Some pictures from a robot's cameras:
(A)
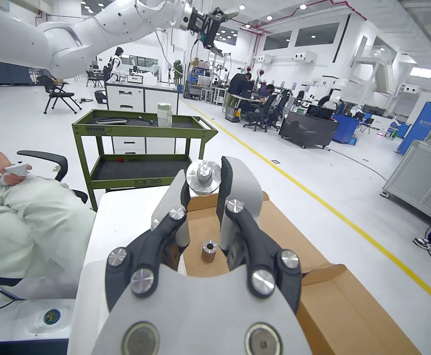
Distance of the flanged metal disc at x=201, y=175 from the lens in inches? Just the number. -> 4.5
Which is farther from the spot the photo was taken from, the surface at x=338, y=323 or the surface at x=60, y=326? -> surface at x=60, y=326
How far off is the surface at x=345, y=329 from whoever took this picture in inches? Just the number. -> 11.7
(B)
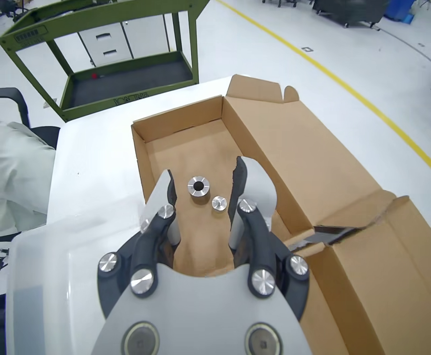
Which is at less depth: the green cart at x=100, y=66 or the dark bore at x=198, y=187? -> dark bore
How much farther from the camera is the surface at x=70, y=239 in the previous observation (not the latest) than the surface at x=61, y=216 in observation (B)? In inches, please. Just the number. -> 5.9
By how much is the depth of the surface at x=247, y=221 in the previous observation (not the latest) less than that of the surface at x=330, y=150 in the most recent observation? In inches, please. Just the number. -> 11.1
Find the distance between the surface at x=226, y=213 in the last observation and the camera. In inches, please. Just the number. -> 11.8
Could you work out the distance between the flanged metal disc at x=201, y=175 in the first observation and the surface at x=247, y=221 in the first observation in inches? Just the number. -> 1.9
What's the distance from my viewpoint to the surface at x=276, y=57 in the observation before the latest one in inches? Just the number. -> 240.1
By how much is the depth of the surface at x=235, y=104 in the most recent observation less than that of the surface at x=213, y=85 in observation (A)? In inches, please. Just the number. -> 209.6
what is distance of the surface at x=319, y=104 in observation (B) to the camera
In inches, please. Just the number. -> 51.0
